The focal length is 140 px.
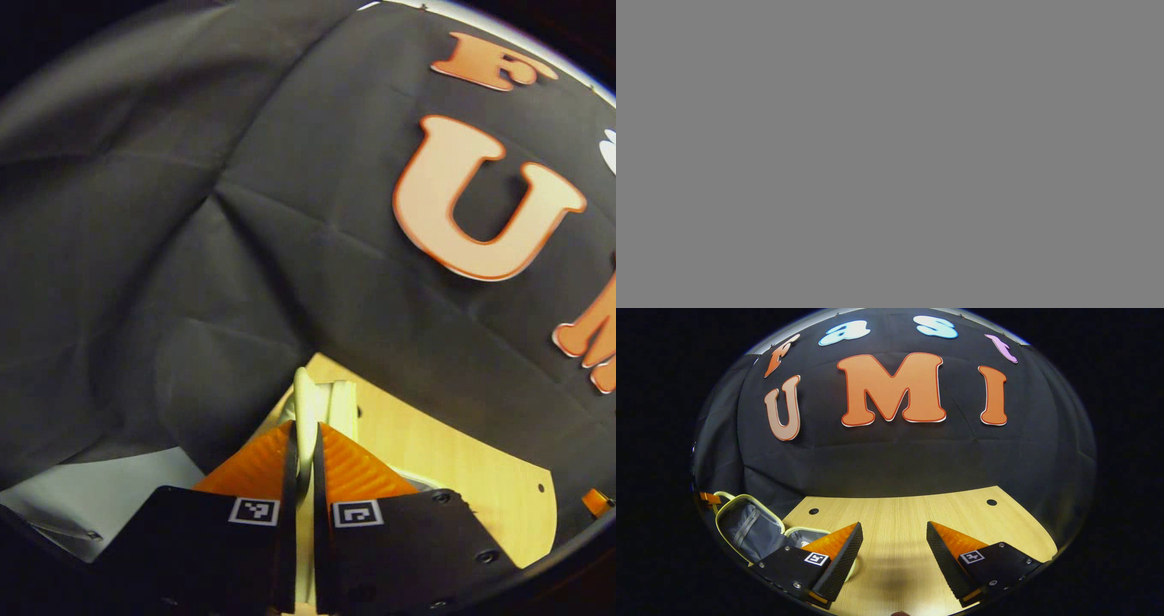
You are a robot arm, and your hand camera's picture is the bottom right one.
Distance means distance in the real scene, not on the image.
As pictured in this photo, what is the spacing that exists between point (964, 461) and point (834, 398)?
58.1 centimetres

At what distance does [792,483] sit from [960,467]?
843mm

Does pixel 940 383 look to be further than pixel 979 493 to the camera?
No

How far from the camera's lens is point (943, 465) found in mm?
529

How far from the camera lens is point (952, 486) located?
1.944 feet

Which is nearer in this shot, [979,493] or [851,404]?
[851,404]

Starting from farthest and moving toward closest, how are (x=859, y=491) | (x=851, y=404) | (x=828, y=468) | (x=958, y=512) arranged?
(x=859, y=491), (x=828, y=468), (x=958, y=512), (x=851, y=404)

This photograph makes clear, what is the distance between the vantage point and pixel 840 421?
444 millimetres

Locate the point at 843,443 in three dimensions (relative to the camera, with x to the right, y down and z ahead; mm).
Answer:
(-178, -98, 490)

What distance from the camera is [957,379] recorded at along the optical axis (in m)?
0.347

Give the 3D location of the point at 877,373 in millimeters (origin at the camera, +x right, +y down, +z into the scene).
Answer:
(-44, -345, 353)

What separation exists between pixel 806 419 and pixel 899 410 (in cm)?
36.1

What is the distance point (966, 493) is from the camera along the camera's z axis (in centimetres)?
59.5

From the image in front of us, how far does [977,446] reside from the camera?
47.7cm

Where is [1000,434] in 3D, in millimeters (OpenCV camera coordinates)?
(480, -156, 439)

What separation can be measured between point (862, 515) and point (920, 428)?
44.4cm

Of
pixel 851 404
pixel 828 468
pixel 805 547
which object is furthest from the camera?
pixel 828 468

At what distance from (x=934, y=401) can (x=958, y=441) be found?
0.193 m

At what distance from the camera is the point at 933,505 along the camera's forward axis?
0.556 metres

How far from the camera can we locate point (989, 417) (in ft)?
1.332

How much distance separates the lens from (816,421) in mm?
443

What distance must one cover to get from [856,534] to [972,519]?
490 mm
